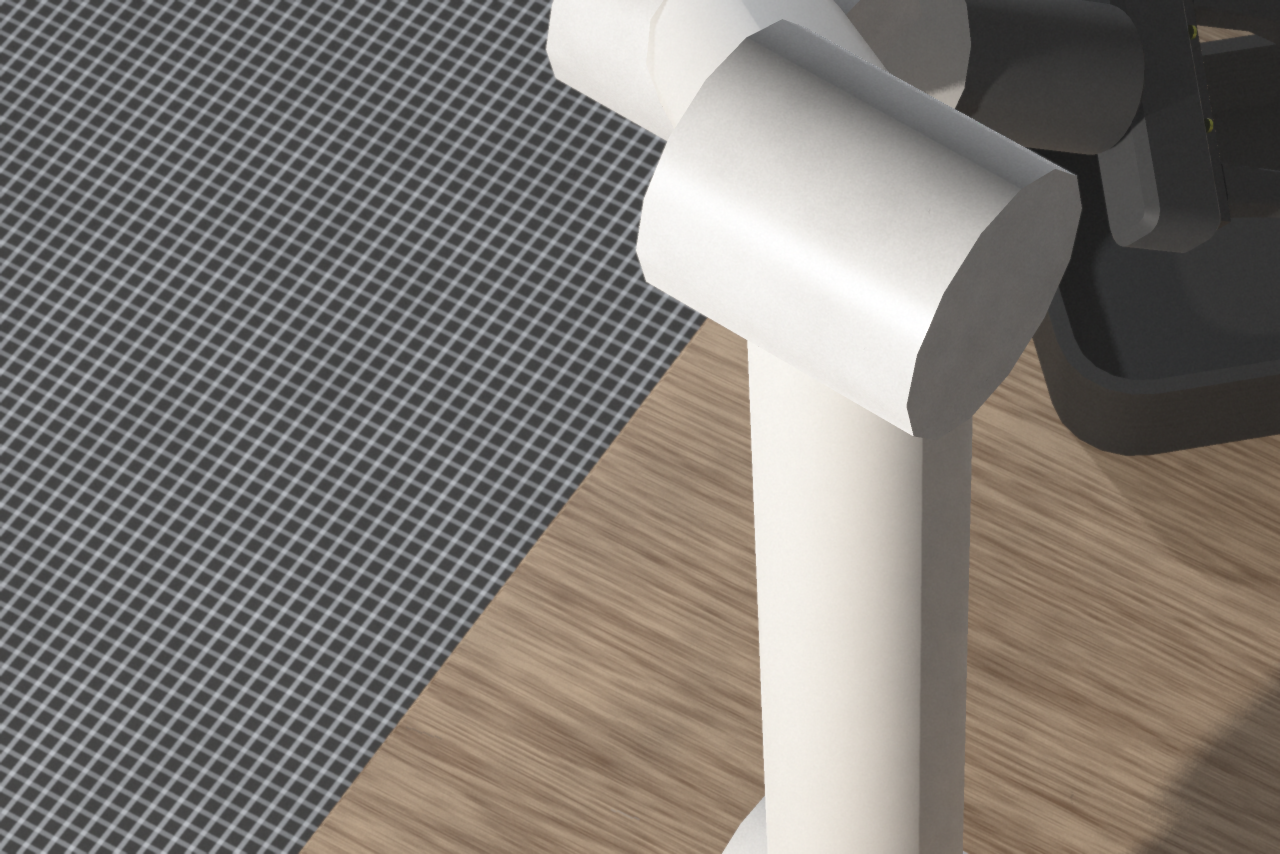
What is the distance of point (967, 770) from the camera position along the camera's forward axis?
192.5cm

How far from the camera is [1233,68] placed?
2.09 metres

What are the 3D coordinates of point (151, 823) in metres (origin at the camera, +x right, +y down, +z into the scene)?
(-0.286, 0.232, 3.014)

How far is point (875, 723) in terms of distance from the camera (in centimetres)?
152.8

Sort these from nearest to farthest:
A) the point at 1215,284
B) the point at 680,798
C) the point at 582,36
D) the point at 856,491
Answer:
the point at 856,491
the point at 582,36
the point at 680,798
the point at 1215,284

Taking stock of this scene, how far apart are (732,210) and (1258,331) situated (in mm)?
726

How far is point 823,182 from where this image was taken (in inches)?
52.89

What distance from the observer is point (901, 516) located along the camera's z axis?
144.2 centimetres

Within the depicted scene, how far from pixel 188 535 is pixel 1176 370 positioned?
1.21m

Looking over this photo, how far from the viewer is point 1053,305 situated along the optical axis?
2006 mm

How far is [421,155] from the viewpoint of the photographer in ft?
10.88

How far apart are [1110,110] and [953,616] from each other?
252mm

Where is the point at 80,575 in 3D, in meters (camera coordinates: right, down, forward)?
(-0.339, 0.090, 3.122)

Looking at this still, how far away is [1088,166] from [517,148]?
1254 mm

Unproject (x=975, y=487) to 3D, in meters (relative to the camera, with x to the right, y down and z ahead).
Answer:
(0.130, 0.023, 2.003)

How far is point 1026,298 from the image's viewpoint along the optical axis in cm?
138.2

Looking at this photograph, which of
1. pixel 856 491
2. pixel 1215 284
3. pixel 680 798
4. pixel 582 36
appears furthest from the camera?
pixel 1215 284

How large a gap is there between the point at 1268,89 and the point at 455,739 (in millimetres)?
448

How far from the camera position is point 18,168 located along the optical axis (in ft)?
10.88

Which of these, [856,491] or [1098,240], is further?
[1098,240]

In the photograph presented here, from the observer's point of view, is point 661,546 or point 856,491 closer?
point 856,491

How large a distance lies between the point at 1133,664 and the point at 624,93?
16.87 inches
